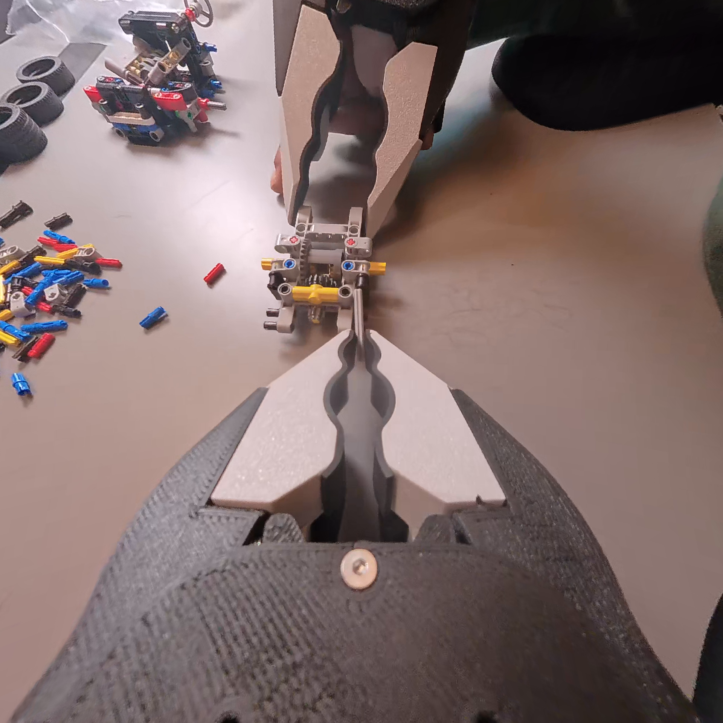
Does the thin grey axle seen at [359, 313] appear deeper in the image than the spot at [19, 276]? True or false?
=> False.
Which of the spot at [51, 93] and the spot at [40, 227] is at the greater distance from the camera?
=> spot at [51, 93]
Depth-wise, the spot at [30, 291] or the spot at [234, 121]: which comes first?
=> spot at [30, 291]
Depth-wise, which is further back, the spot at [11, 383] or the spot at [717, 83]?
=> spot at [717, 83]
